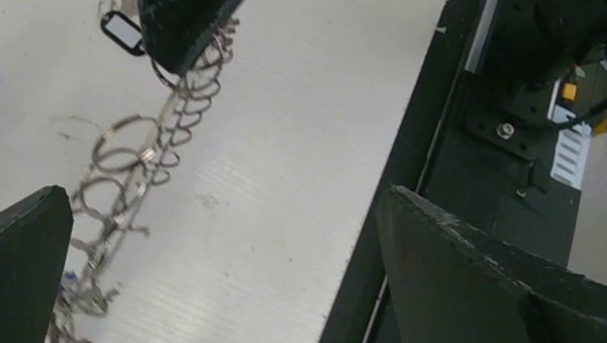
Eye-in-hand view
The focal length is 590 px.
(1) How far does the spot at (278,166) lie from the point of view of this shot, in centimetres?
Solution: Roughly 46.6 centimetres.
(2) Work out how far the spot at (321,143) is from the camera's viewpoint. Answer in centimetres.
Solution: Roughly 48.3 centimetres.
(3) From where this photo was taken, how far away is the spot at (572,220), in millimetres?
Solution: Roughly 524 millimetres.
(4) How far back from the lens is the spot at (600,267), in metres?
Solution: Roughly 0.520 metres.
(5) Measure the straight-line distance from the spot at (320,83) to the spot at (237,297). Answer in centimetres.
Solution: Roughly 19.0 centimetres.
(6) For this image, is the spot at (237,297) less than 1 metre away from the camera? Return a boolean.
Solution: True
